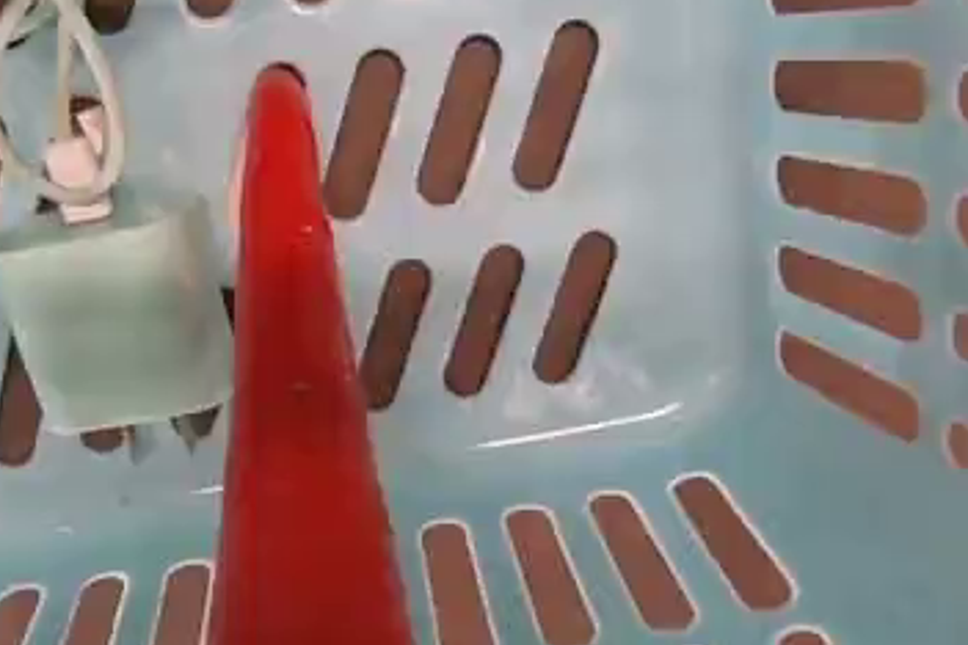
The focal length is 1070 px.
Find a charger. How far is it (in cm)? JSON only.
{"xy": [117, 312], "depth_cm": 22.1}
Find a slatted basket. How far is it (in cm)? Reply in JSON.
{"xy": [649, 483], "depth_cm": 24.7}
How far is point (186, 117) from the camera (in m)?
0.235
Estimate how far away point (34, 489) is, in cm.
25.7
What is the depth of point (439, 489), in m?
0.257
